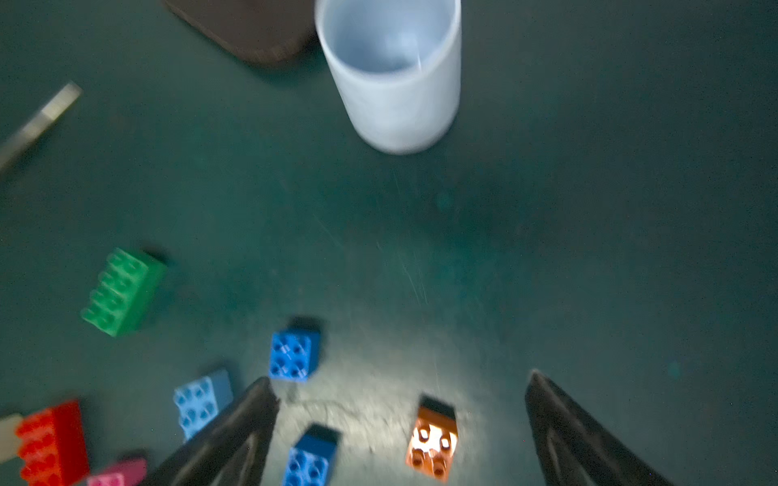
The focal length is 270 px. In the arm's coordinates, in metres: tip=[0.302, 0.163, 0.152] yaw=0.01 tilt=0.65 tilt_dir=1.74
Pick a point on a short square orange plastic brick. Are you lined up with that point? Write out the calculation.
Short square orange plastic brick: pixel (436, 436)
Spot straight below the gripper: (415, 332)
Gap right in the picture ≈ 0.016 m
Gap up in the picture ≈ -0.068 m
Picture right, in the arm's axes = (cos(yaw), sin(yaw)) = (cos(0.01), sin(0.01)) = (1.000, 0.010)
Picture up, in the arm's axes = (-sin(yaw), cos(yaw)) = (-0.010, 1.000)
Move = gap right · picture right + gap up · picture up = 0.016 · (1.000, 0.010) + (-0.068) · (-0.010, 1.000) = (0.017, -0.068) m
Target = tip + move = (0.302, 0.163) + (0.017, -0.068) = (0.319, 0.095) m
Length of the move = √(0.017² + (-0.068)²) = 0.070 m
Lined up (within 0.02 m)? 0.070 ≥ 0.02, so no
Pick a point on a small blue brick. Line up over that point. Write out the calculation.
Small blue brick: pixel (204, 397)
Spot straight below the gripper: (415, 332)
Gap right in the picture ≈ -0.175 m
Gap up in the picture ≈ -0.049 m
Picture right, in the arm's axes = (cos(yaw), sin(yaw)) = (cos(0.01), sin(0.01)) = (1.000, 0.010)
Picture up, in the arm's axes = (-sin(yaw), cos(yaw)) = (-0.010, 1.000)
Move = gap right · picture right + gap up · picture up = -0.175 · (1.000, 0.010) + (-0.049) · (-0.010, 1.000) = (-0.175, -0.051) m
Target = tip + move = (0.302, 0.163) + (-0.175, -0.051) = (0.127, 0.112) m
Length of the move = √((-0.175)² + (-0.051)²) = 0.182 m
Lined up before moving (within 0.02 m)? 0.182 ≥ 0.02, so no
